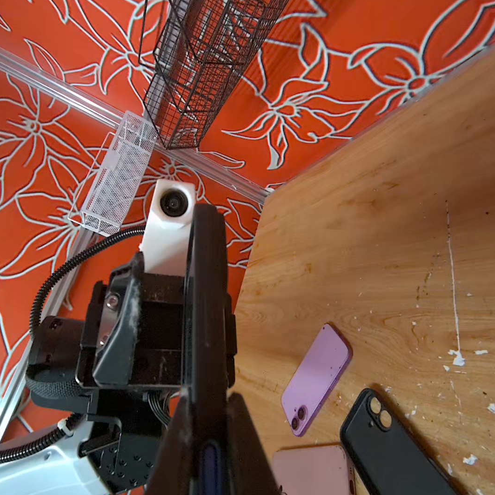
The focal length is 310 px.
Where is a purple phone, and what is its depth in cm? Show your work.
Position in the image: (329, 355)
Edges: (288, 421), (340, 336)
Size in pixels = √((340 − 288)² + (421 − 336)²) = 100 px
Real size ≈ 14.5 cm
Distance from the camera = focal length × real size ÷ size in pixels = 310 × 14.5 ÷ 100 = 45.0 cm
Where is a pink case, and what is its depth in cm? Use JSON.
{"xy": [313, 471], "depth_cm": 38.8}
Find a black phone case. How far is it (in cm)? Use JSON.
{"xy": [409, 487], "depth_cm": 29.2}
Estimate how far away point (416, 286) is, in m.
0.368
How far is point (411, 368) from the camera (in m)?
0.337
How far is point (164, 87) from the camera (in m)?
0.664
